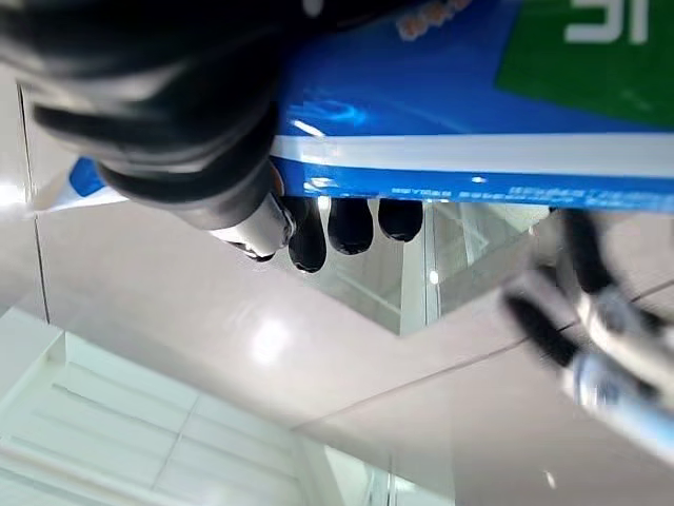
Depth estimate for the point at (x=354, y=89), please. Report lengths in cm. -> Around 7 centimetres.
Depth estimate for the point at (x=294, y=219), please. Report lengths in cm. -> Around 11 centimetres.
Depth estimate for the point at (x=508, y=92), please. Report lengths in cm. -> Around 6 centimetres.
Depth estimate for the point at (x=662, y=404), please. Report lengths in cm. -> Around 25 centimetres.
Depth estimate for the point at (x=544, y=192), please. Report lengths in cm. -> Around 8 centimetres.
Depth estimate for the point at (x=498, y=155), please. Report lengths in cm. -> Around 7 centimetres.
